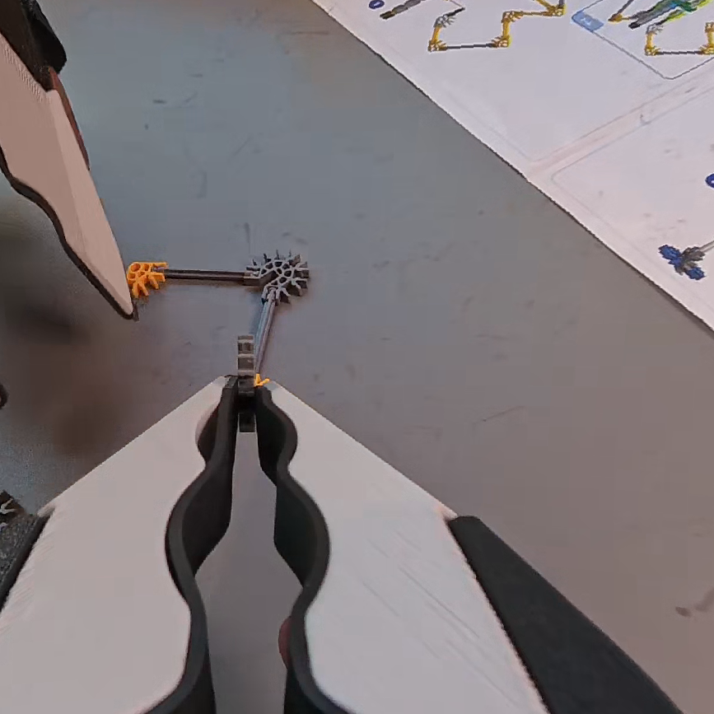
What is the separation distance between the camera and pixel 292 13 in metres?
0.335

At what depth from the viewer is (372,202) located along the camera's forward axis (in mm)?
260

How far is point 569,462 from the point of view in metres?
0.195

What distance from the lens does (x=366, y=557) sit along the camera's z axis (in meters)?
0.088

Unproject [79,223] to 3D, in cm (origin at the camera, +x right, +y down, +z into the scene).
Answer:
(-8.2, -3.7, 18.9)

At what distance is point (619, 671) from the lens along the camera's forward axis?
7.5 cm

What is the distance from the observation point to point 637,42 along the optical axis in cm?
30.1

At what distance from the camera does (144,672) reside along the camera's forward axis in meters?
0.066

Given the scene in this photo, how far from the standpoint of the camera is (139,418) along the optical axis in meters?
0.208

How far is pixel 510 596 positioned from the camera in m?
0.084
